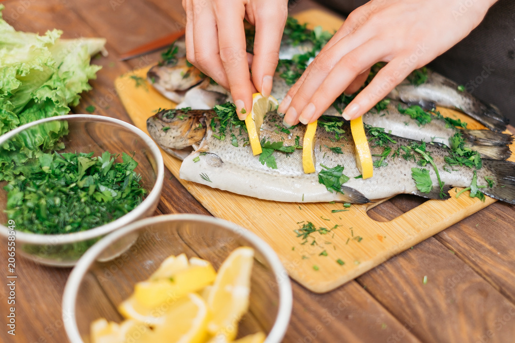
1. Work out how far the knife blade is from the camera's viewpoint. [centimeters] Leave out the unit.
57.2
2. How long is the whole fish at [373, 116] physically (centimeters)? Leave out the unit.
32.4
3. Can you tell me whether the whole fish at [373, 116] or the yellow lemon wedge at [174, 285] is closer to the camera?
yellow lemon wedge
